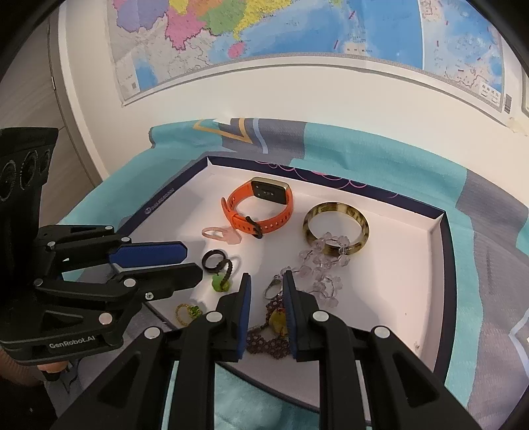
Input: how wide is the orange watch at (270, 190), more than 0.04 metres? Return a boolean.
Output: True
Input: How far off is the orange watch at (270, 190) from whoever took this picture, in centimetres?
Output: 20.5 centimetres.
